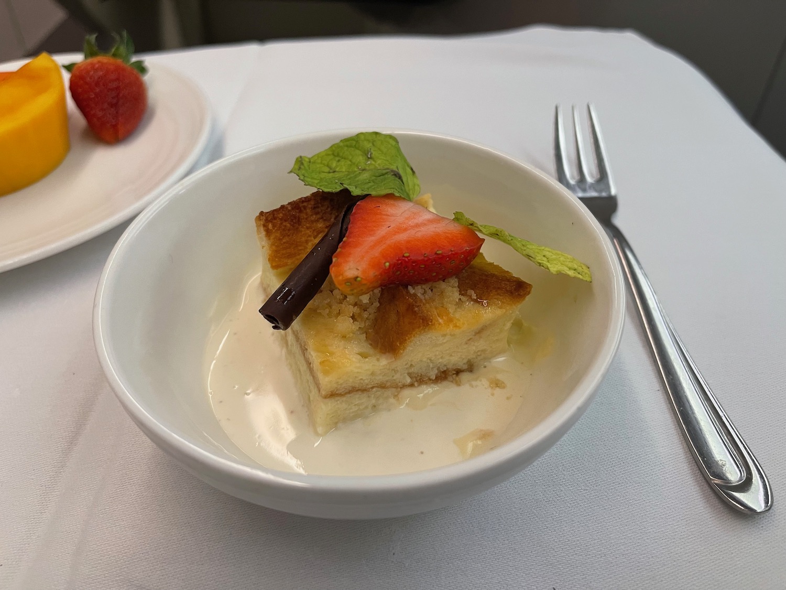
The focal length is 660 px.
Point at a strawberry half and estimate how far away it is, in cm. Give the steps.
Location: (399, 246)
Opposite edges: (333, 256), (481, 238)
Size in the image = √((481 - 333)² + (256 - 238)²) = 149 px
Actual size ≈ 3.7 cm
Distance = focal length · actual size / size in the image = 660 · 3.7 / 149 = 16.4 cm
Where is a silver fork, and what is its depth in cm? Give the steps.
Location: (664, 341)
Opposite edges: (557, 108), (749, 511)
Size in the image = √((749 - 557)² + (511 - 108)²) = 446 px
Actual size ≈ 11.2 cm
Distance = focal length · actual size / size in the image = 660 · 11.2 / 446 = 16.6 cm
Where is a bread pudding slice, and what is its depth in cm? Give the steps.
Location: (381, 321)
Opposite edges: (263, 288), (504, 349)
Size in the image = √((504 - 263)² + (349 - 288)²) = 249 px
Actual size ≈ 6.4 cm
Distance = focal length · actual size / size in the image = 660 · 6.4 / 249 = 17.0 cm
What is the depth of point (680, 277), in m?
0.203
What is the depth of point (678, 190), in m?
0.237
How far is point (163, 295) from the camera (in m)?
0.174
